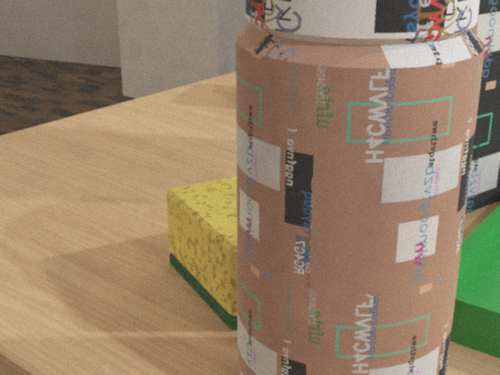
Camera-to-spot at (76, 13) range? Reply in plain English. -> The spot at (76, 13) sits about 4.08 metres away.
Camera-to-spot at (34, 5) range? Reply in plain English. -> The spot at (34, 5) sits about 4.16 metres away.
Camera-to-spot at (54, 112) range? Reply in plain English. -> The spot at (54, 112) sits about 3.31 metres away.
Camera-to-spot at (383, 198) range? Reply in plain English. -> The spot at (383, 198) sits about 0.21 metres away.
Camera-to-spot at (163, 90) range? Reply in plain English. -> The spot at (163, 90) sits about 3.37 metres away.
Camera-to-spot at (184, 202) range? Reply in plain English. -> The spot at (184, 202) sits about 0.34 metres away.
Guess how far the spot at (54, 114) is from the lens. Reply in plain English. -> It's about 3.28 metres away.
